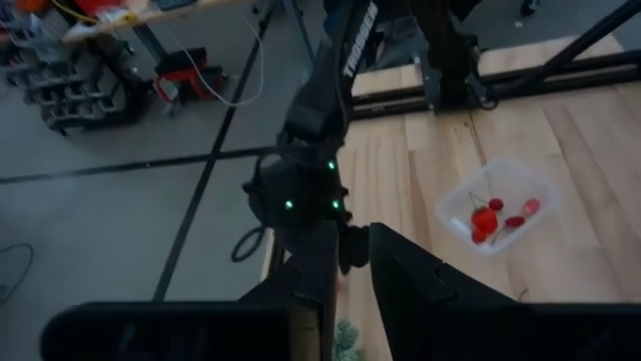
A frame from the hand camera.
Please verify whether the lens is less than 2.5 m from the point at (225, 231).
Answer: Yes.
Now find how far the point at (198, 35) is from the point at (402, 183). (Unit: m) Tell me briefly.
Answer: Straight line: 3.71 m.
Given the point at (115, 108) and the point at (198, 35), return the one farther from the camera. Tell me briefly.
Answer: Looks like the point at (198, 35).
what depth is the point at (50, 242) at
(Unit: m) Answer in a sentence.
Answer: The camera is 2.16 m from the point at (50, 242).
